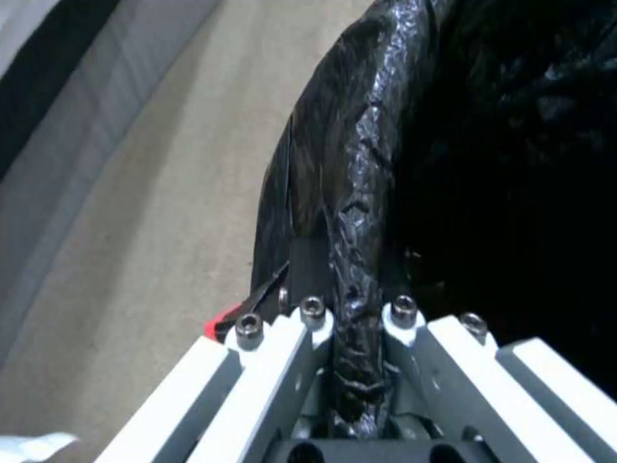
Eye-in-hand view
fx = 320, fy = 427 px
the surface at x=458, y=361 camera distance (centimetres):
7
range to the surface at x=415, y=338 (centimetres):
9
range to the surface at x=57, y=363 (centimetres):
47
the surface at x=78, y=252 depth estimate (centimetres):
56
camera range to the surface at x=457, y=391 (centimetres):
7
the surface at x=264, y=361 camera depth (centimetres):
8
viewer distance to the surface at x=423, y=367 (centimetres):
9
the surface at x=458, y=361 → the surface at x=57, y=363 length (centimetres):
59
